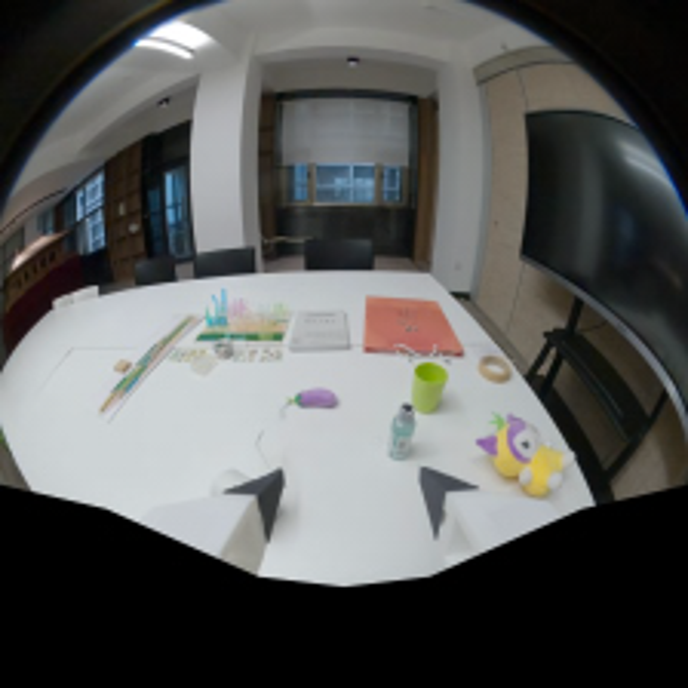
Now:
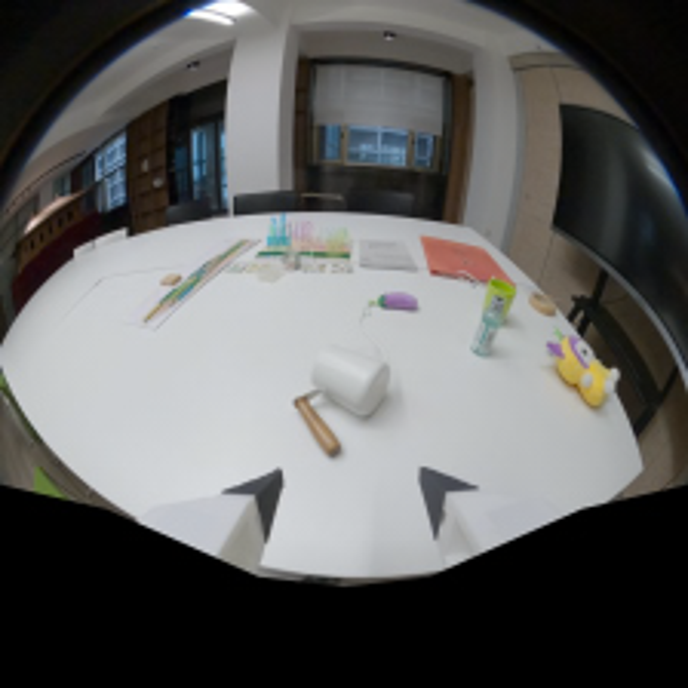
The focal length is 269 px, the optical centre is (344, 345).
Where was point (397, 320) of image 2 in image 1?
[312, 422]
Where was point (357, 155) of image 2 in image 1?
[327, 194]
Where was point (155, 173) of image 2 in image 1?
[131, 218]
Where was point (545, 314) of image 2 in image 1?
[496, 381]
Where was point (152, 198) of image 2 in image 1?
[128, 244]
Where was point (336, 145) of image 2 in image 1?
[305, 185]
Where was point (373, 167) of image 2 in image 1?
[342, 206]
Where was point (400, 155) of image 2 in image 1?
[371, 190]
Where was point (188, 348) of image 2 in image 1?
[131, 448]
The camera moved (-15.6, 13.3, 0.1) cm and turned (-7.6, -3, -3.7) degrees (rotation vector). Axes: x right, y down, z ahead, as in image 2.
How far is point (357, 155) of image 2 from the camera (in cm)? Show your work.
Match in image 1: (327, 194)
Lens distortion: too large to triangulate
Estimated depth ≈ 382.2 cm
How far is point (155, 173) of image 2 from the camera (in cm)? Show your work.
Match in image 1: (131, 218)
Lens distortion: too large to triangulate
Estimated depth ≈ 345.8 cm
